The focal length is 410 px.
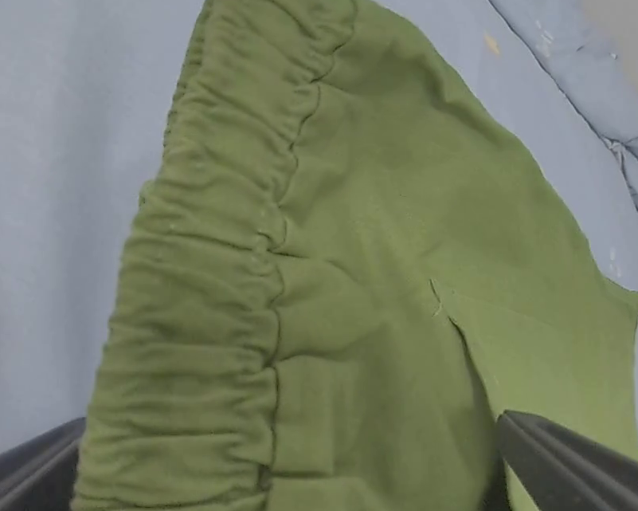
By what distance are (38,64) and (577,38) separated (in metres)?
0.630

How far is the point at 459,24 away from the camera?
0.977 ft

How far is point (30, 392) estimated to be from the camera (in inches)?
3.08

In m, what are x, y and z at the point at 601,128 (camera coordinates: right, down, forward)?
(0.471, -0.202, 0.581)

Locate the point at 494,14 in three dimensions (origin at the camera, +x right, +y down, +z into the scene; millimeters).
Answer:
(196, -262, 389)

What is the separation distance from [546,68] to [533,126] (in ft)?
0.623

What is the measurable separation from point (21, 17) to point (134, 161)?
0.057 meters

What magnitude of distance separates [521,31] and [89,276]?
1.717 feet

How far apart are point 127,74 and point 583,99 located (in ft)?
2.060

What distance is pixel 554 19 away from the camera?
44.0 centimetres

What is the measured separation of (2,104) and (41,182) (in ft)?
0.080

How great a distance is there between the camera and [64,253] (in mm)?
90

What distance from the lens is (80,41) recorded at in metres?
0.102

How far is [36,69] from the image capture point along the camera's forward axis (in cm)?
9.2

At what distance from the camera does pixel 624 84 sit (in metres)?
0.591

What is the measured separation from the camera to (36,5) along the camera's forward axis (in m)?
0.094

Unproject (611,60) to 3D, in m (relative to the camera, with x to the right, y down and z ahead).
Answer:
(0.493, -0.315, 0.554)

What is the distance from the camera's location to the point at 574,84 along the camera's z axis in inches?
19.45
